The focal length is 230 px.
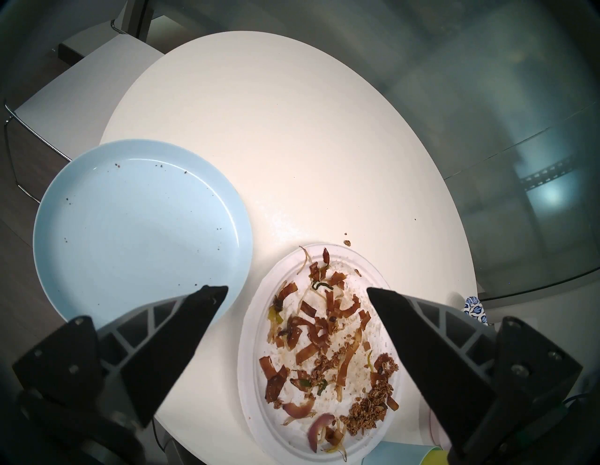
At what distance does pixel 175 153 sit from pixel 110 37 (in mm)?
744

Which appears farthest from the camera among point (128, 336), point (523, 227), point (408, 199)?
point (523, 227)

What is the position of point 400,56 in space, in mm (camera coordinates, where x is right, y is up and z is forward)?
(331, 570, 654)

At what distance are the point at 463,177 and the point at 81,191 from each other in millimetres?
1162

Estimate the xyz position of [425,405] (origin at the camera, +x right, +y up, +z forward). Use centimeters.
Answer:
(21.8, -30.0, 33.6)

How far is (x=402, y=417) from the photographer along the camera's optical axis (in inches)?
11.84

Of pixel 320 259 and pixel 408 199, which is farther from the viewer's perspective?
pixel 408 199

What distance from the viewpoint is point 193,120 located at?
0.850ft

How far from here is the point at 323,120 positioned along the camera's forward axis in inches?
16.56

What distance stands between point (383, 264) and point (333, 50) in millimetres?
755

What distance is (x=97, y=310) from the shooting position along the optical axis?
0.15 m

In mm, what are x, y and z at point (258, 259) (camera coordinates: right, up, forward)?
(-45, -31, 253)

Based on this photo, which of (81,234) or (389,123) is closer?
(81,234)

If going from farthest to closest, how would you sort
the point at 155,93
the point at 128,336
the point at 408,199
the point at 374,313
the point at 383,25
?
the point at 383,25
the point at 408,199
the point at 374,313
the point at 155,93
the point at 128,336

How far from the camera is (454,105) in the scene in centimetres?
70.2

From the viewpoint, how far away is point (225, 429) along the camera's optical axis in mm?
177

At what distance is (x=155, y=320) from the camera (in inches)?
2.70

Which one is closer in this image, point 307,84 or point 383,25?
point 307,84

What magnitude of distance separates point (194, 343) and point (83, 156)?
0.20 m

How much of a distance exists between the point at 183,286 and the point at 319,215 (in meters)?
0.20

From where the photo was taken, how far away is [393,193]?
488 millimetres

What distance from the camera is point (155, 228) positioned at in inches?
7.88

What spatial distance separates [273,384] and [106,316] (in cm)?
16.1
